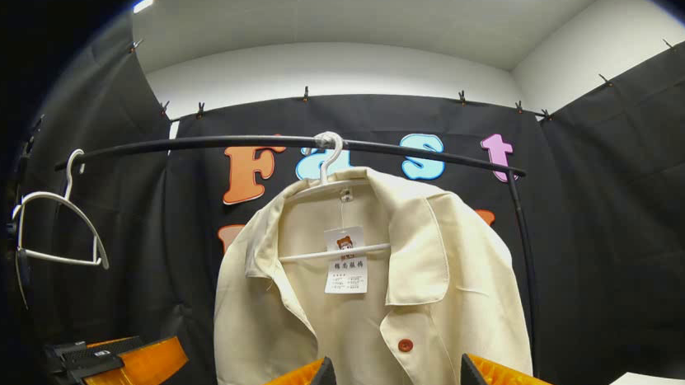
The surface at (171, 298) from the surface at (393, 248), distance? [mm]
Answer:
Somewhere around 998 mm.
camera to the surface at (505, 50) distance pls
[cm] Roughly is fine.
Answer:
The camera is 182 cm from the surface at (505, 50).
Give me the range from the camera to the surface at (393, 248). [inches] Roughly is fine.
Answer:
About 11 in from the camera.
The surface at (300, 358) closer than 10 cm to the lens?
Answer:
no
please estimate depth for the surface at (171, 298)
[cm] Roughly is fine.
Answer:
Roughly 81 cm.
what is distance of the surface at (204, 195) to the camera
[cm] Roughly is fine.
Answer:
The depth is 104 cm.
